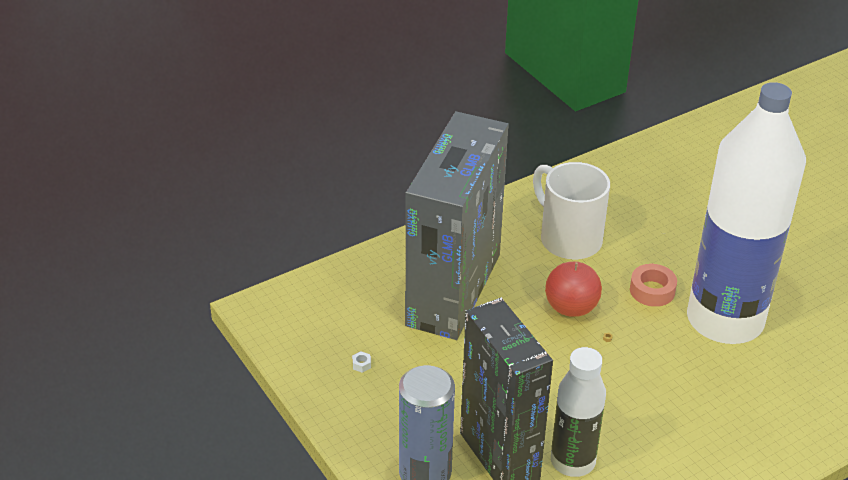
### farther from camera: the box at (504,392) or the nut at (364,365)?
The nut.

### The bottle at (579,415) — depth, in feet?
4.2 feet.

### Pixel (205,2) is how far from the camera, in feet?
10.8 feet.

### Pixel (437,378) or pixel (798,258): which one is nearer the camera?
Pixel (437,378).

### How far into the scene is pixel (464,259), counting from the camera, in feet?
4.7 feet.

